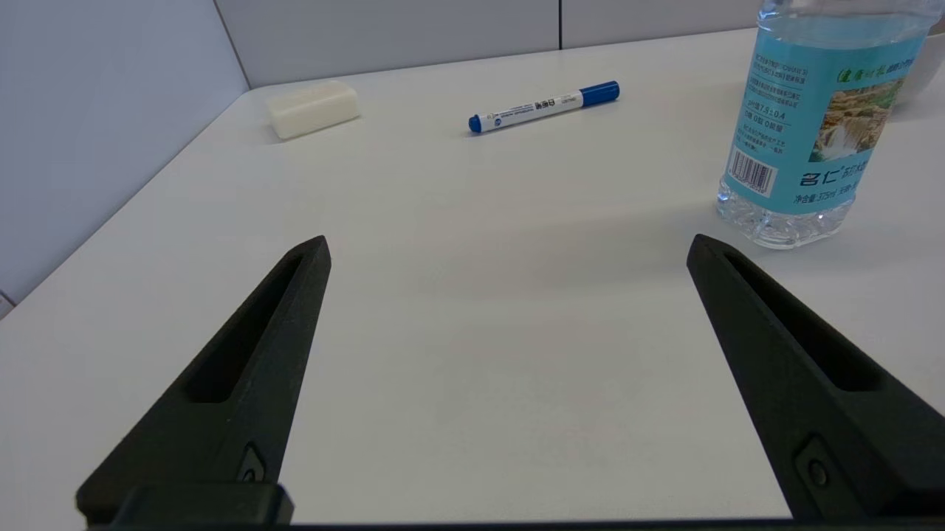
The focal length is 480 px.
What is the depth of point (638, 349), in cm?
22.1
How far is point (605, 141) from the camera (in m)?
0.382
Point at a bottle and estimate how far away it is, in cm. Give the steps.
Pixel: (811, 126)
Opposite edges: (749, 73), (879, 136)
Apparent size = √((879 − 749)² + (136 − 73)²) = 144 px
True size ≈ 6.6 cm
Depth = focal length × true size ÷ apparent size = 480 × 6.6 ÷ 144 = 22.0 cm
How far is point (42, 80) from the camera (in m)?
0.340
